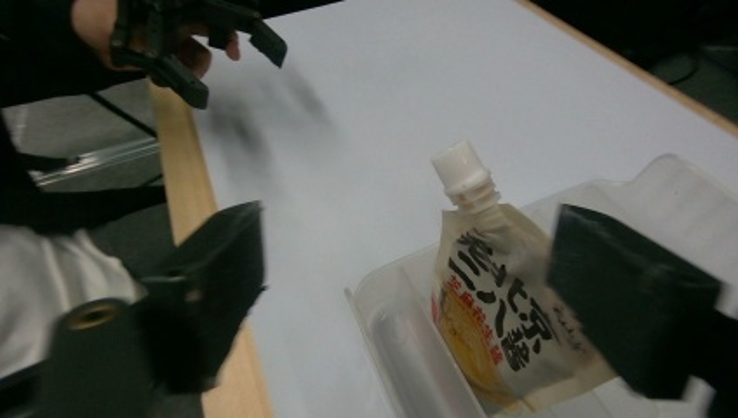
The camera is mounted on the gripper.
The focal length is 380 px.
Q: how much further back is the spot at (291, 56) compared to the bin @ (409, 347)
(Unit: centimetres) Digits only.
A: 24.0
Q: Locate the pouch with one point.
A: (500, 305)
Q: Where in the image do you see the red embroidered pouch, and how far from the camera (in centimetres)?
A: No red embroidered pouch visible.
